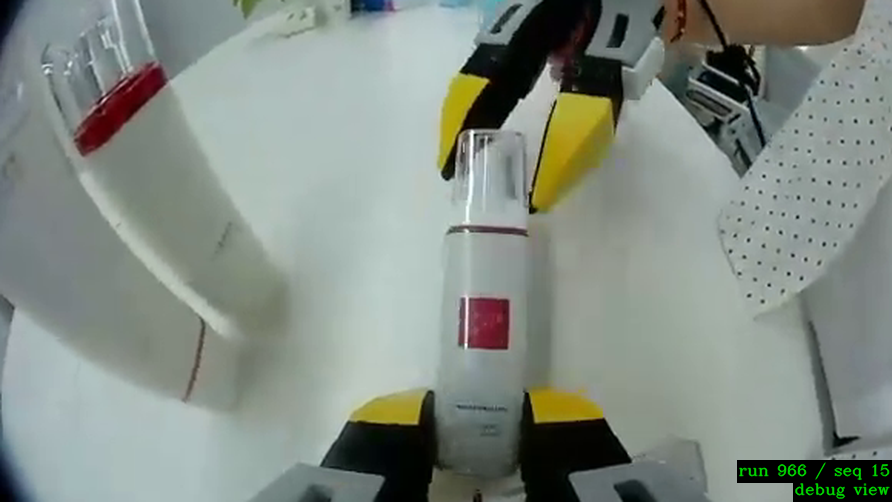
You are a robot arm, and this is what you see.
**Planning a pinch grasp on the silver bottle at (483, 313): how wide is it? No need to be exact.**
27 millimeters

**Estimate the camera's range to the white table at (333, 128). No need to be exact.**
242 millimeters

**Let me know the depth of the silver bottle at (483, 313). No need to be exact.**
100 millimeters

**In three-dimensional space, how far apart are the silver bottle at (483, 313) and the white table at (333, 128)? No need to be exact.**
217 millimeters

